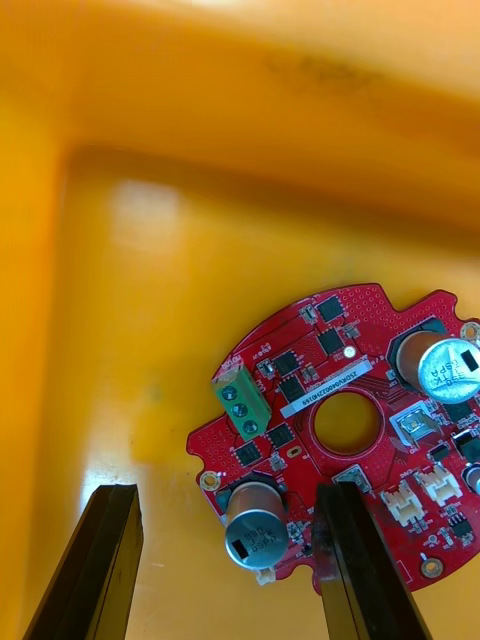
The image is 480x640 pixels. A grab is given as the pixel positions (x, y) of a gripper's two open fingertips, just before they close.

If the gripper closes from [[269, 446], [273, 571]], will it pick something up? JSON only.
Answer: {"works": true}

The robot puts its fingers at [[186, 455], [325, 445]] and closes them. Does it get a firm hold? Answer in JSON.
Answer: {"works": false, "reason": "slips"}

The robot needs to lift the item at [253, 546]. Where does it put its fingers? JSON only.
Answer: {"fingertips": [[188, 509], [325, 511]]}

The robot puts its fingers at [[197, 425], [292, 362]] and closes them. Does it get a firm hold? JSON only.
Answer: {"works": true}

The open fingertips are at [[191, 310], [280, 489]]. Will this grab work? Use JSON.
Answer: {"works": false, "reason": "blocked"}

